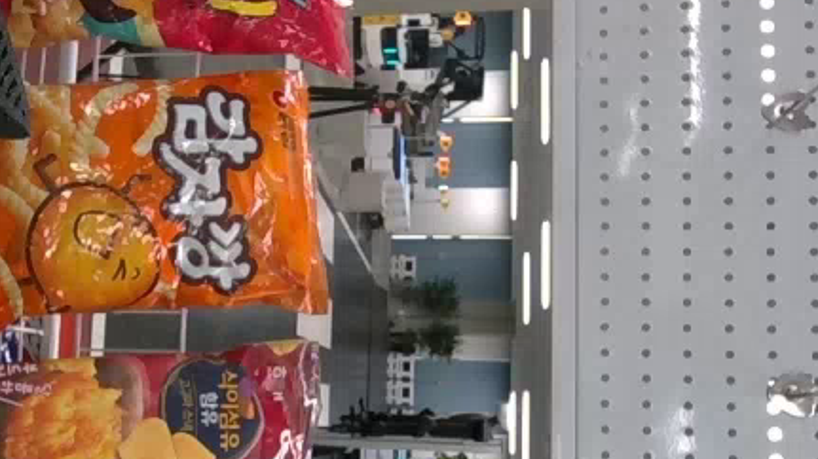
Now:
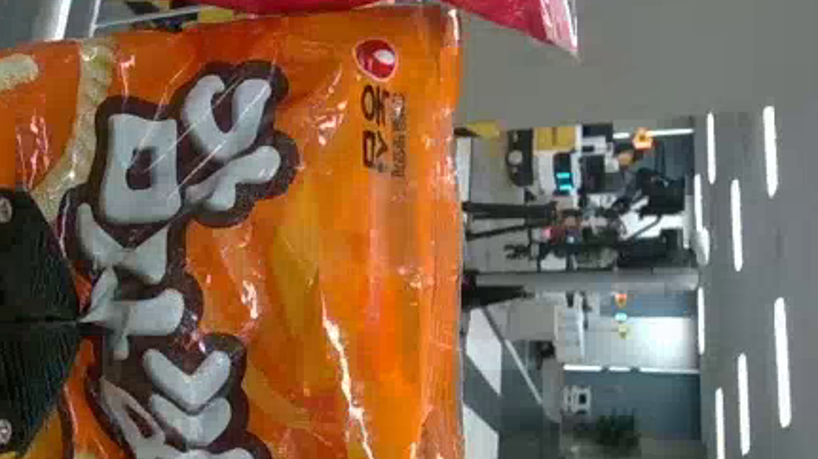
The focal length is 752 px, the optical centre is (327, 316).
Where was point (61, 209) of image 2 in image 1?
[154, 145]
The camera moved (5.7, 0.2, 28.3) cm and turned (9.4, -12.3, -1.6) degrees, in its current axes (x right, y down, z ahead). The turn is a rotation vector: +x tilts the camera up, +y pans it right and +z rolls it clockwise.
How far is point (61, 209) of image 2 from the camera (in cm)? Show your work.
Match in image 1: (154, 145)
Lens distortion: small
Corrected for the turn = (154, 145) rotated by (-9.4, 12.3, 1.6) degrees = (324, 272)
Disparity in x = 324 - 61 = 263 px
Pixels from centre = 324 - 327 = -3 px
Depth = (focal length * move right - pixels from centre * move ahead) / disparity = (752 * 5.7 - (-3) * 28.3) / 263 = (4286.4 - (-84.9)) / 263 = 4371.3 / 263 = 16.6 cm
